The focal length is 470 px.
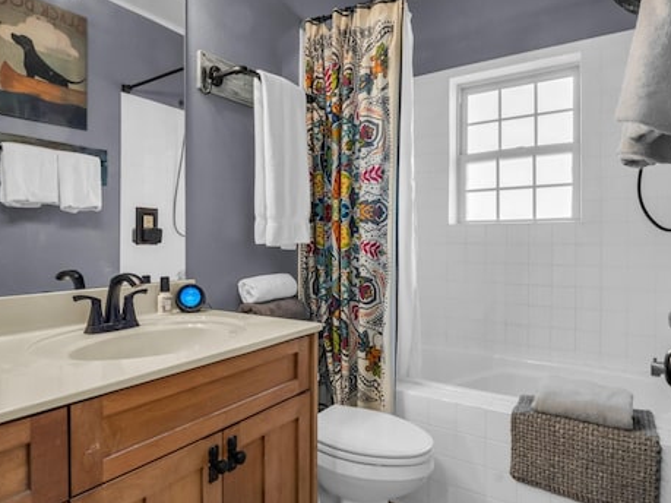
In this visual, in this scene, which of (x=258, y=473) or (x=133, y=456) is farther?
(x=258, y=473)

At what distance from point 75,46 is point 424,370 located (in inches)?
97.8

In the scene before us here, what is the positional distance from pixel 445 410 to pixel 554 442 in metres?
0.38

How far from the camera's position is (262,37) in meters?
2.03

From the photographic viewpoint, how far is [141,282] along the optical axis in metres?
1.41

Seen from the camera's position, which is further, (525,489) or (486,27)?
(486,27)

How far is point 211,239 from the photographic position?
177cm

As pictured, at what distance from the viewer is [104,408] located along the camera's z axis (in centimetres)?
78

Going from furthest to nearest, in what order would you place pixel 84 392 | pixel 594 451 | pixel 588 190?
1. pixel 588 190
2. pixel 594 451
3. pixel 84 392

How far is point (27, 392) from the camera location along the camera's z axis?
0.71m

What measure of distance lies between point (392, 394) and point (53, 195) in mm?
1442

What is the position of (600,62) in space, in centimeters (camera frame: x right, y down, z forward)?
(133, -96, 250)

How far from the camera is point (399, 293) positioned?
6.36 feet

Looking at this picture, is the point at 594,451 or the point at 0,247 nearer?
the point at 0,247

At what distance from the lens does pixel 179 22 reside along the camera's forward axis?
161 cm

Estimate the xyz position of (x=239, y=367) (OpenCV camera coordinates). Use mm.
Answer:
(-230, 275, 1093)

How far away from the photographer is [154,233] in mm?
1527

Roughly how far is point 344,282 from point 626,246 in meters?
1.49

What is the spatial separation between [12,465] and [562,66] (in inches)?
116

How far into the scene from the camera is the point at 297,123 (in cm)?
190

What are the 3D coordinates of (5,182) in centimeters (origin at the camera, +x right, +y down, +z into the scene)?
(-85, -18, 113)

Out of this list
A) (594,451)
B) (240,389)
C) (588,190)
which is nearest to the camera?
(240,389)

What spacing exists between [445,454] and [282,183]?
124 centimetres
